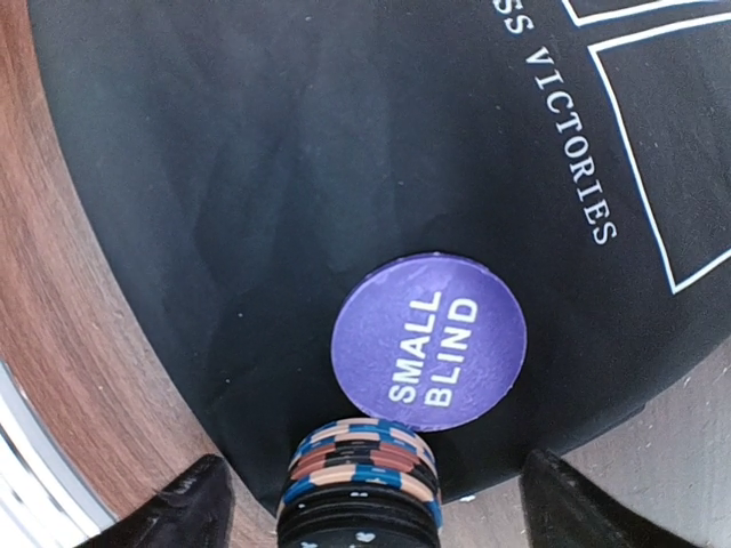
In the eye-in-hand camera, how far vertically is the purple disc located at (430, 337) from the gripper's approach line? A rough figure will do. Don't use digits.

Up by four centimetres.

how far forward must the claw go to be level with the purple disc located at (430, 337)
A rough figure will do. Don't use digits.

One centimetre.

